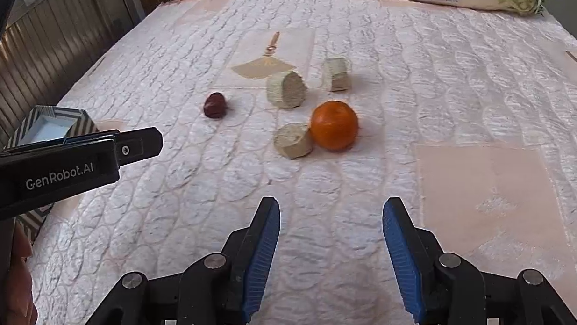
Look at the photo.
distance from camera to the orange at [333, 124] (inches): 8
